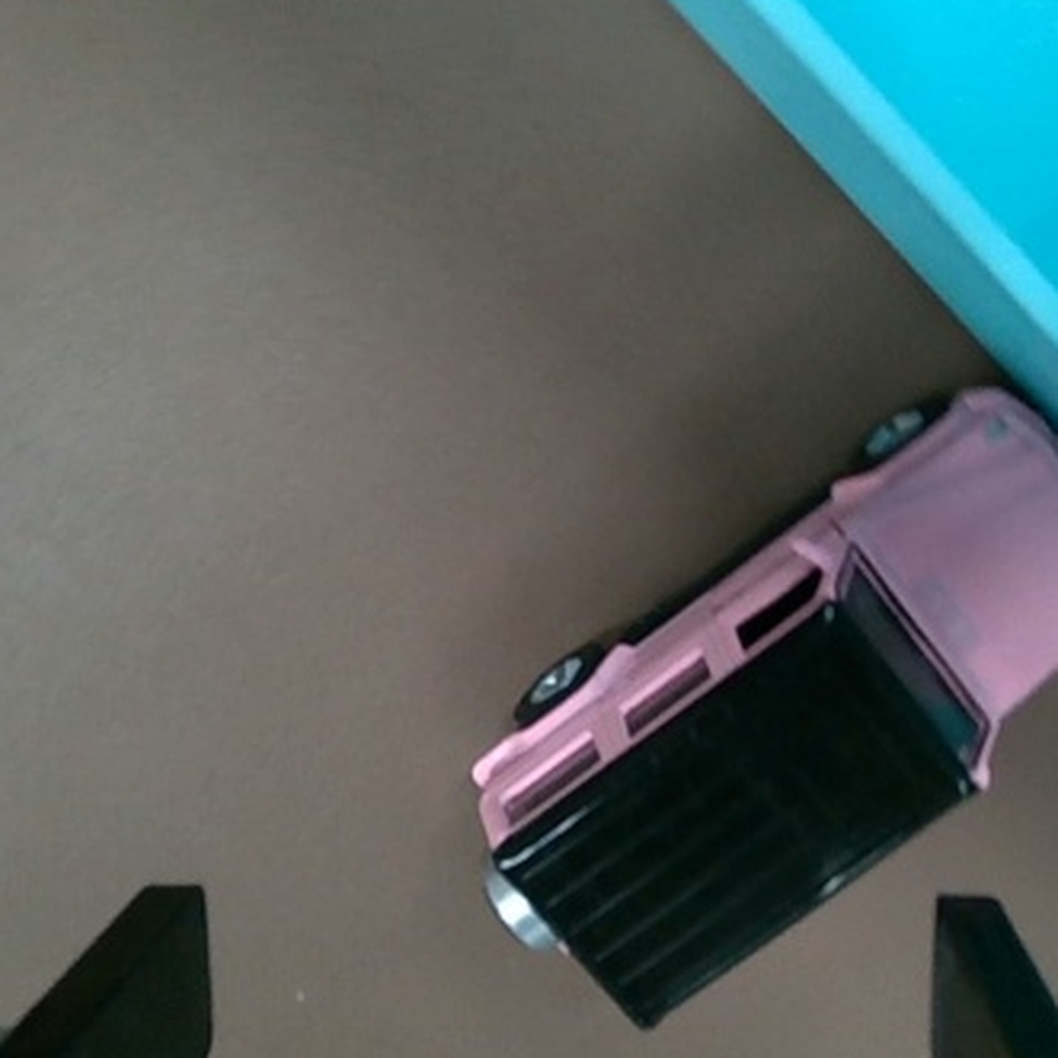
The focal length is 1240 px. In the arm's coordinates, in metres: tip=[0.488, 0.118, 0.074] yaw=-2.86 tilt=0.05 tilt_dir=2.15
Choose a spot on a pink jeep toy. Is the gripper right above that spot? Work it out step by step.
Pink jeep toy: at (723, 759)
Where the gripper would land: (589, 816)
Error right in the image: about 0.020 m
Error up in the image: about 0.010 m
Image right, in the arm's axes = (cos(yaw), sin(yaw)) = (cos(-2.86), sin(-2.86)) = (-0.961, -0.278)
Image up, in the arm's axes = (-sin(yaw), cos(yaw)) = (0.278, -0.961)
Move = error right * image right + error up * image up = 0.020 * (-0.961, -0.278) + 0.010 * (0.278, -0.961) = (-0.016, -0.015) m
Target = tip + move = (0.488, 0.118) + (-0.016, -0.015) = (0.472, 0.103) m
Distance to move = sqrt((-0.016)^2 + (-0.015)^2) = 0.022 m
Lined up (within 0.02 m)? 0.022 >= 0.02, so no
